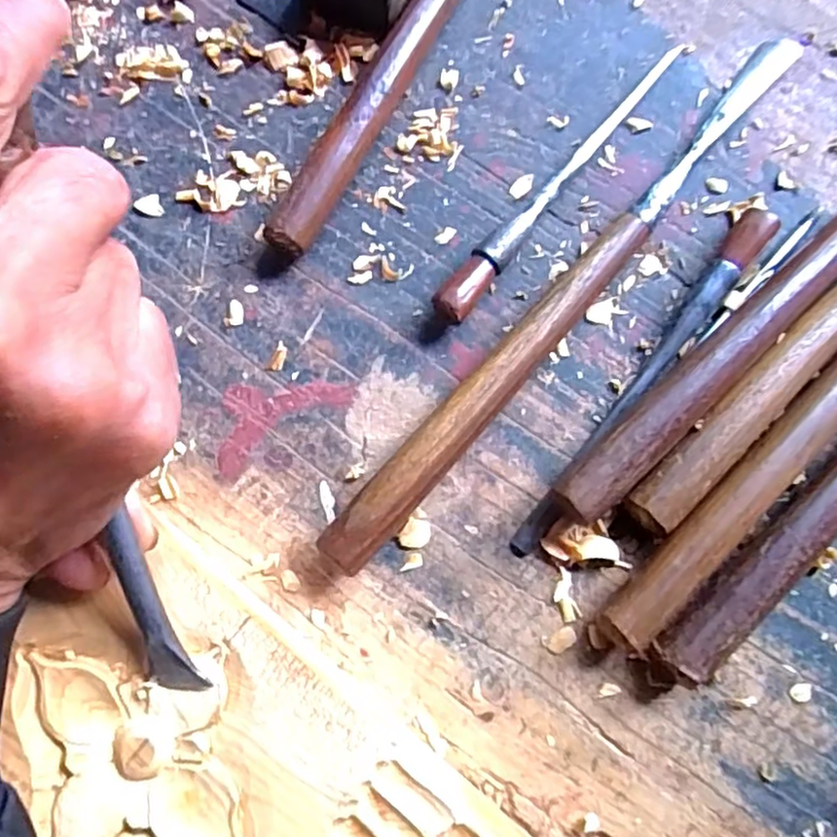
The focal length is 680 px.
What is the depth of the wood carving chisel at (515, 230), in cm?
25.5
